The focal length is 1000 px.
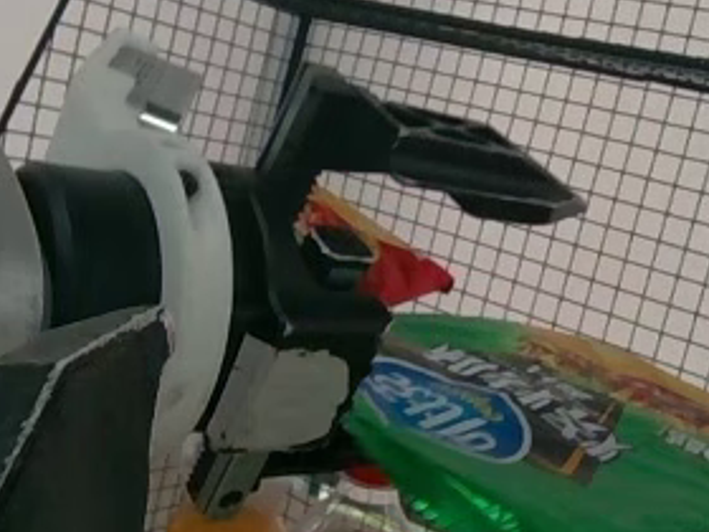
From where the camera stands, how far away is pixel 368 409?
24.4 centimetres

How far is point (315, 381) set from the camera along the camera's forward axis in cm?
22.2

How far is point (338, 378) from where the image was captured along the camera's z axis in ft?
0.744

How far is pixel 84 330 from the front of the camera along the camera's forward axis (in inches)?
3.70

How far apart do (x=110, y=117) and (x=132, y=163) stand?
0.021 m

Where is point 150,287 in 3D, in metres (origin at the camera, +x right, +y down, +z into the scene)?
(-0.038, 0.004, 0.193)

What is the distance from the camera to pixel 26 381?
0.078 metres

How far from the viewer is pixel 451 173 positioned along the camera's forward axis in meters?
0.230

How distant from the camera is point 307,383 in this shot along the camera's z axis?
22.2cm

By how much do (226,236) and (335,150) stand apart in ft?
0.117

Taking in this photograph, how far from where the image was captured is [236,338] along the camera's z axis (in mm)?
209

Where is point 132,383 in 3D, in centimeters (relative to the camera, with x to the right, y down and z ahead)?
(-2.1, 1.1, 9.6)

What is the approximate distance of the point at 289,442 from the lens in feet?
0.764

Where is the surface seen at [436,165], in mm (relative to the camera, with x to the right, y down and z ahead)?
(19, -23, 228)

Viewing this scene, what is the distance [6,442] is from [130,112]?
0.521ft

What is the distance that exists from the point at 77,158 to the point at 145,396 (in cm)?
13.0
